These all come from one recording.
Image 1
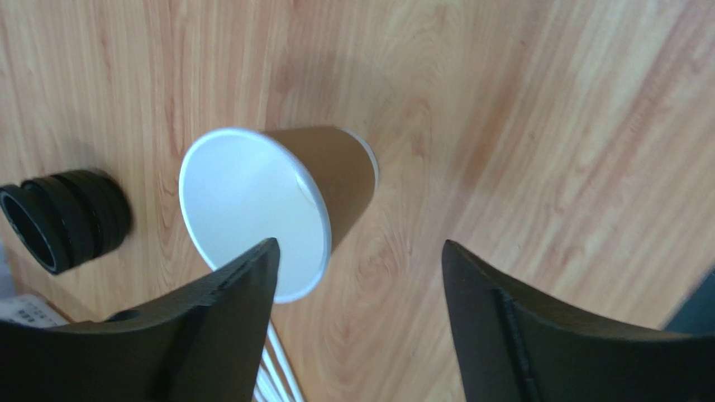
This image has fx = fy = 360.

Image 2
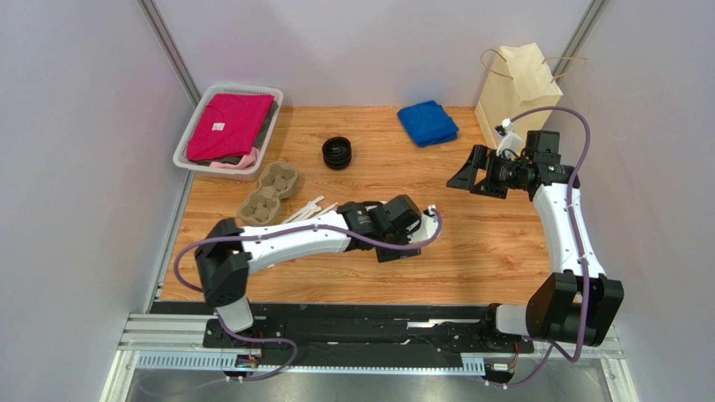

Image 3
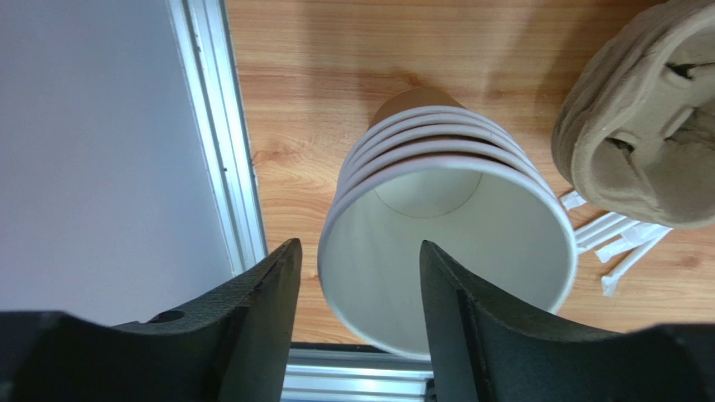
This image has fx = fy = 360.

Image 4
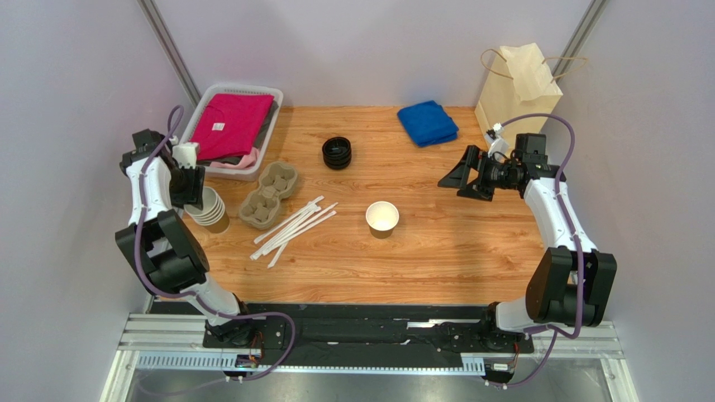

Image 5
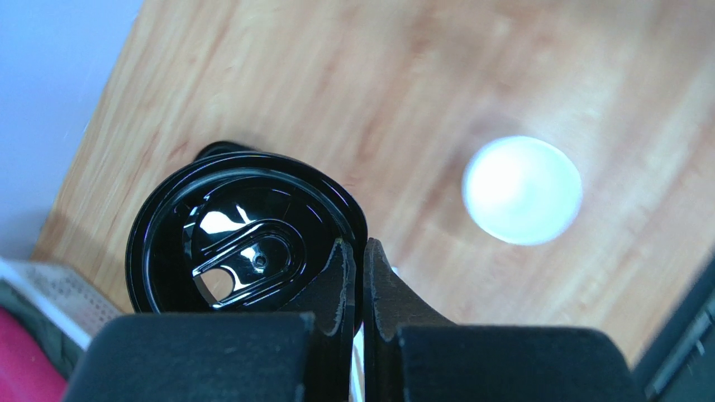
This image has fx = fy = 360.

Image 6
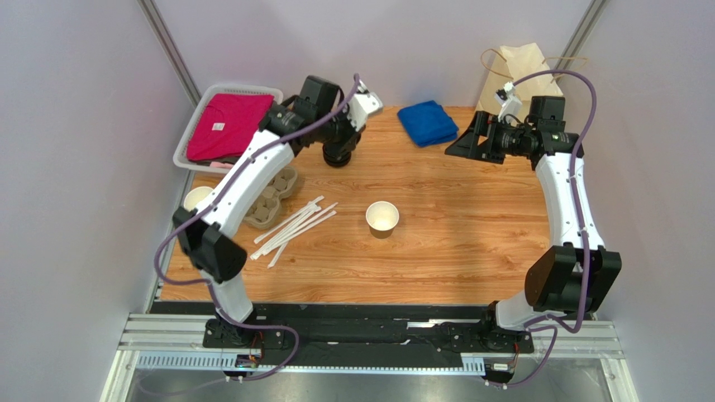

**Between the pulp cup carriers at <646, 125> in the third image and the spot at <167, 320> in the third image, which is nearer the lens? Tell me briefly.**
The spot at <167, 320> in the third image is nearer.

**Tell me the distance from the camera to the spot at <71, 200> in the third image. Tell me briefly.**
About 7.2 inches.

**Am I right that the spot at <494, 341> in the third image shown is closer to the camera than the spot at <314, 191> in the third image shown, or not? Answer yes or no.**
yes

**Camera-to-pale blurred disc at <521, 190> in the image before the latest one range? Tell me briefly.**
Around 12.0 inches.

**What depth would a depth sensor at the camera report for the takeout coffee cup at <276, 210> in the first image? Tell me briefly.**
The depth is 6.4 inches.

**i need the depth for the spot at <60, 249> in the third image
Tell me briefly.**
7.0 inches.

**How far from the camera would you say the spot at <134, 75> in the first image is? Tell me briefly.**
It's about 11.8 inches away.

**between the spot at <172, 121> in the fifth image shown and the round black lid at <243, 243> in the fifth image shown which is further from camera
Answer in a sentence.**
The spot at <172, 121> in the fifth image shown is further.

